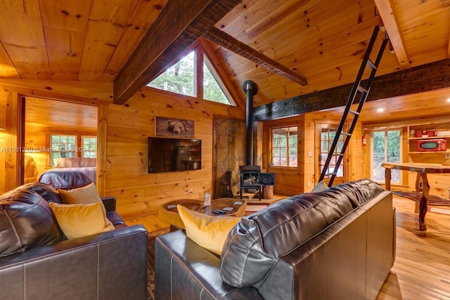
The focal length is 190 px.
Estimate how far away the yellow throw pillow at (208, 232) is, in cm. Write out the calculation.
Edge pixels: (176, 206), (240, 220)
True span ≈ 36.5 cm
Apparent span = √((240 − 176)² + (220 − 206)²) = 66 px
Distance from the camera = focal length × true span ÷ apparent span = 190 × 36.5 ÷ 66 = 105.1 cm
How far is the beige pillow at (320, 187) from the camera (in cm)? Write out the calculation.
Edge pixels: (310, 191), (326, 184)
True span ≈ 16.6 cm
Apparent span = √((326 − 310)² + (191 − 184)²) = 17 px
Distance from the camera = focal length × true span ÷ apparent span = 190 × 16.6 ÷ 17 = 185.5 cm
